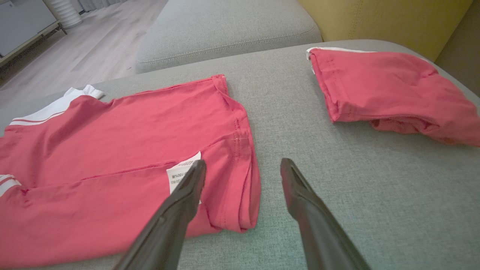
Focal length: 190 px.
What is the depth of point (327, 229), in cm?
6.5
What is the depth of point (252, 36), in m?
0.483
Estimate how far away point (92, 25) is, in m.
2.238
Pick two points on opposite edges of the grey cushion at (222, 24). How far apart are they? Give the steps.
Physical size ≈ 49.2 cm
Endpoints: (144, 38), (304, 10)
Apparent size = √((304 − 144)² + (38 − 10)²) = 162 px
